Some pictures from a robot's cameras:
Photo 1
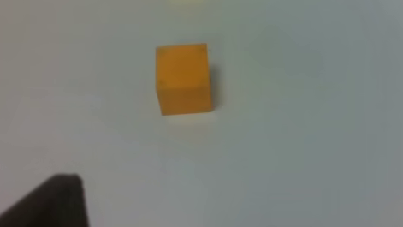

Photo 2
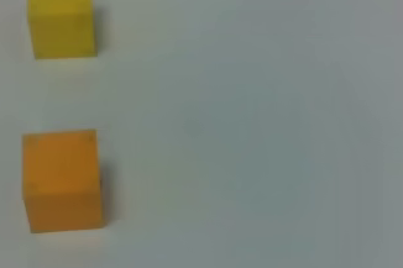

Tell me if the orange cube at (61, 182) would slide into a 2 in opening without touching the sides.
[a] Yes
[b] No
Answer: a
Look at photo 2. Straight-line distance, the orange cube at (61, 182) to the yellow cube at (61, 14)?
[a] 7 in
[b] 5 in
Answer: b
